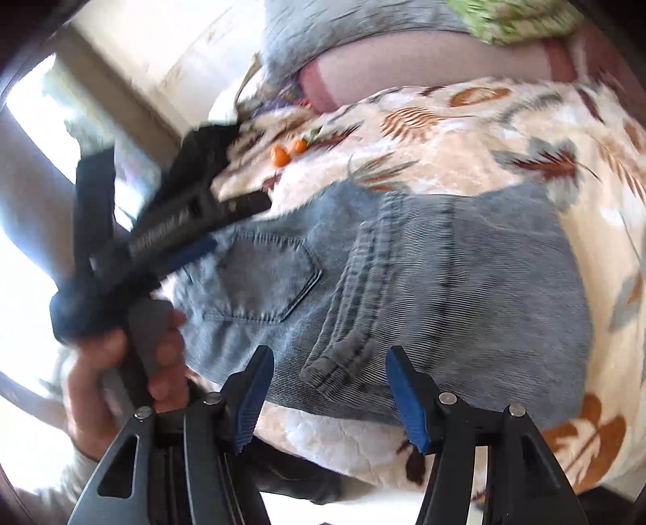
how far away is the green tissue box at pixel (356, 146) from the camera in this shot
Not in frame.
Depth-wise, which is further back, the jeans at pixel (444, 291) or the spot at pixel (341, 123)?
The spot at pixel (341, 123).
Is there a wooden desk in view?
No.
